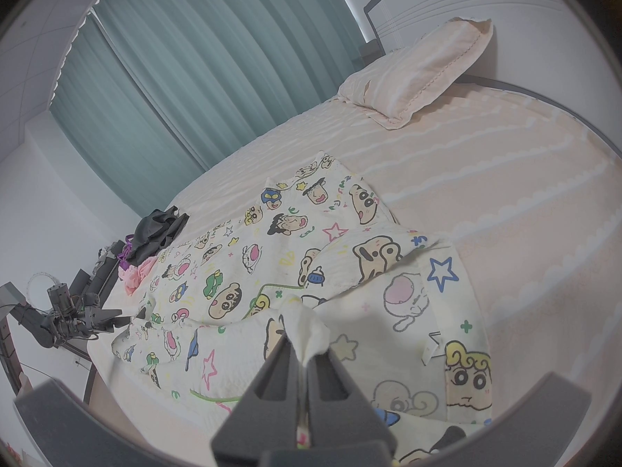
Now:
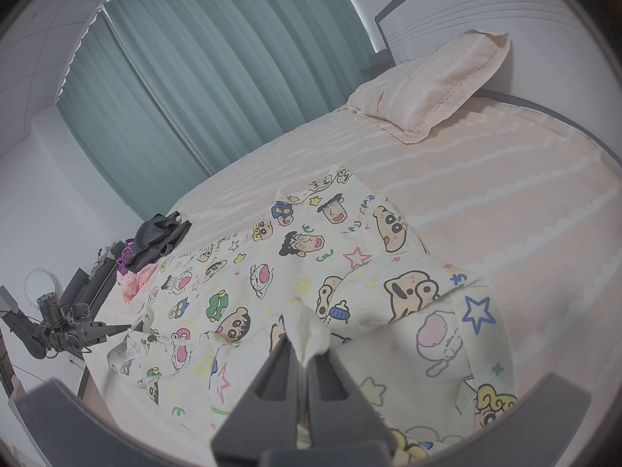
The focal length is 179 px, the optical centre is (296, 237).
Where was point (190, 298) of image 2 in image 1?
[189, 281]
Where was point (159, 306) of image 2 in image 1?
[160, 292]
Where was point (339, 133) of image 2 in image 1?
[328, 123]
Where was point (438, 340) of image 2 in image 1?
[404, 298]
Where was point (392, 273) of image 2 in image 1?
[361, 240]
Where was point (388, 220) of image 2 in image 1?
[362, 196]
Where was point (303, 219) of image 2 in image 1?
[289, 203]
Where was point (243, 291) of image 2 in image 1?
[235, 269]
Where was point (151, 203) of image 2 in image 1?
[149, 200]
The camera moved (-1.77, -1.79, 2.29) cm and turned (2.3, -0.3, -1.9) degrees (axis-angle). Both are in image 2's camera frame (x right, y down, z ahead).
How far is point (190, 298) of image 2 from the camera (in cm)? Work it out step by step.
Same point in image 1: (189, 281)
Lens distortion: too large to triangulate
Depth ≈ 28.1 cm
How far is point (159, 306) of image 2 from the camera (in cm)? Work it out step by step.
Same point in image 1: (160, 292)
Lens distortion: too large to triangulate
Depth ≈ 31.6 cm
